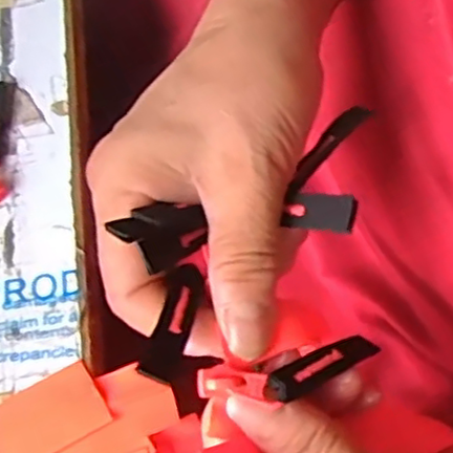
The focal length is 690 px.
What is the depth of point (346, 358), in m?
0.23
